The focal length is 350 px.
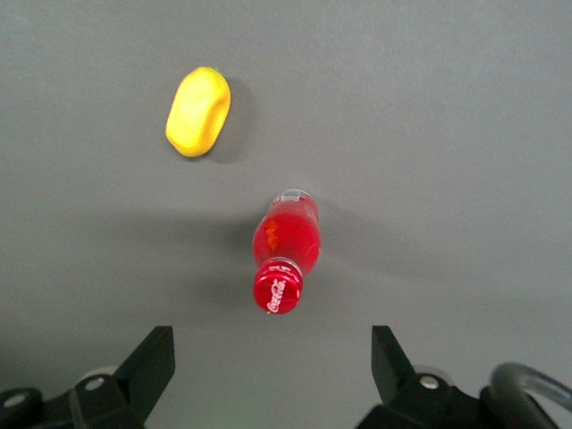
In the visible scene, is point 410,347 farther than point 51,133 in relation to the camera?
Yes

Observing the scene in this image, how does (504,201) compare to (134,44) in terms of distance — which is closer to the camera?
(134,44)

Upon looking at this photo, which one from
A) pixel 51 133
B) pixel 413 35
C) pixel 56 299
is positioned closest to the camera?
pixel 413 35

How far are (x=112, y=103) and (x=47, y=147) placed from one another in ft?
0.278

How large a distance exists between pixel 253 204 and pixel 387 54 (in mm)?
195

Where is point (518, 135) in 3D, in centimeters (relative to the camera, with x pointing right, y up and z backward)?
(22.5, 7.8, -33.6)

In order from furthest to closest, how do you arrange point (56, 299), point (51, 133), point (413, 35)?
1. point (56, 299)
2. point (51, 133)
3. point (413, 35)

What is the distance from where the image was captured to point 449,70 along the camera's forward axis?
0.324 metres

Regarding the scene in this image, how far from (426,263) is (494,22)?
0.239 metres

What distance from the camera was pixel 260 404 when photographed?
421 millimetres

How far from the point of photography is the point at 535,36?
1.032 ft

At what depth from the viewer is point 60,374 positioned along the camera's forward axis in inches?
16.53

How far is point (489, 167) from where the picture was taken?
344 mm

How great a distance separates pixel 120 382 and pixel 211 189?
267 mm

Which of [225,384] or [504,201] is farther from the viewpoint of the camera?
[225,384]

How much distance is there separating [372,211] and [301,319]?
14.6cm

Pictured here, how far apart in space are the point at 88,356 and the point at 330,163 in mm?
367

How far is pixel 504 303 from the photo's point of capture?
1.246 ft

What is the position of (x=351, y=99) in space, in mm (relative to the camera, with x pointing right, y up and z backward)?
(60, 112, -332)

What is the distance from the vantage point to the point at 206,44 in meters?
0.324

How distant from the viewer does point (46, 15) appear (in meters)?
0.322

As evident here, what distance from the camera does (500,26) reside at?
313 millimetres

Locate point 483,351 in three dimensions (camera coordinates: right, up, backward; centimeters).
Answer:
(22.5, -15.9, -39.5)
